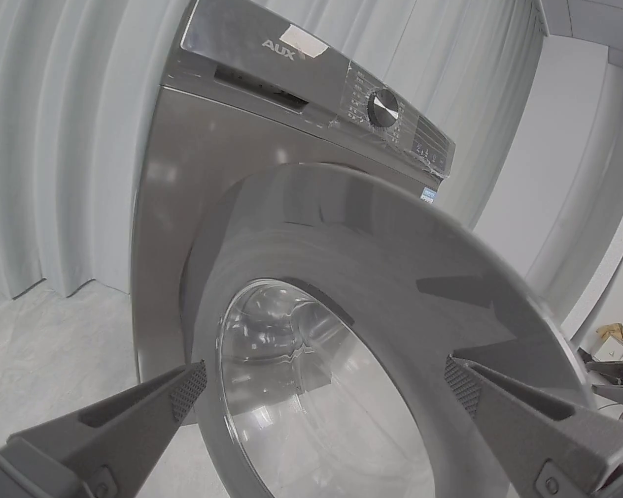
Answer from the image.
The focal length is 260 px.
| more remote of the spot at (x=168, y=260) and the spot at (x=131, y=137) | the spot at (x=131, y=137) |
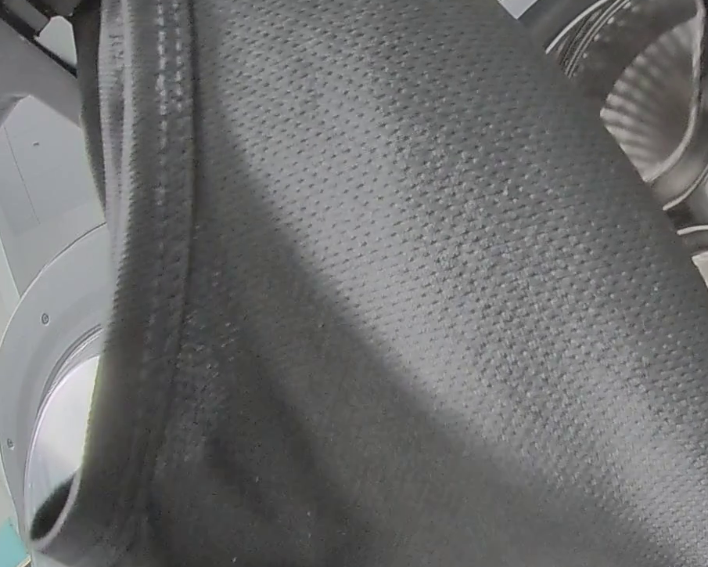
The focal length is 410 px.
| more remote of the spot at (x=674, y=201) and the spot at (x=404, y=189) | the spot at (x=674, y=201) |
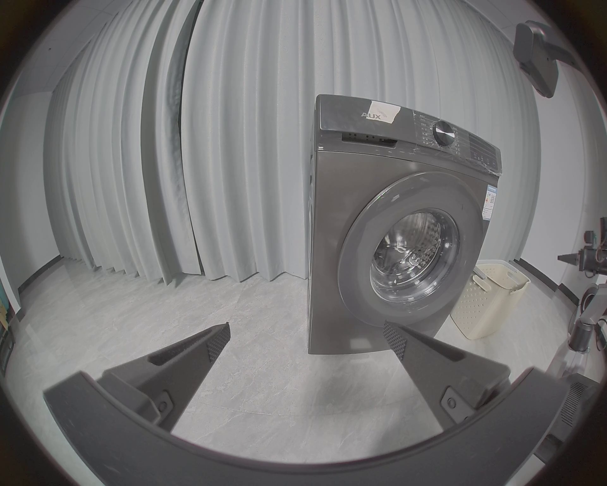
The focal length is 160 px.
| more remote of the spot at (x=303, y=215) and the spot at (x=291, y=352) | the spot at (x=303, y=215) |
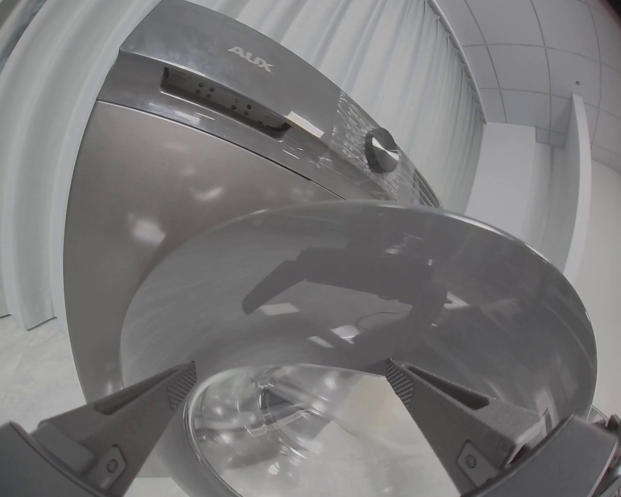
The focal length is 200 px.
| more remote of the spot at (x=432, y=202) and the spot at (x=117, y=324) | the spot at (x=432, y=202) |
